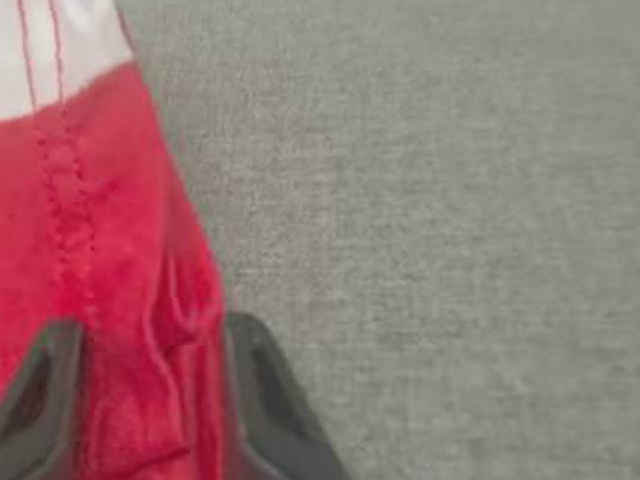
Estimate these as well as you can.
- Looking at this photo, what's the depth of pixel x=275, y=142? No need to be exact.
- ~0.12 m
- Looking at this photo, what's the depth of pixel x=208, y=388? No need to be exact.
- ~0.09 m
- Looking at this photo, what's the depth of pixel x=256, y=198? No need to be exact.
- ~0.12 m
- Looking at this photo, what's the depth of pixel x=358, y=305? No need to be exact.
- ~0.10 m
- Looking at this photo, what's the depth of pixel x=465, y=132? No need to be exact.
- ~0.13 m
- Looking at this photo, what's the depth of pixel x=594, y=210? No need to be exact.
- ~0.12 m
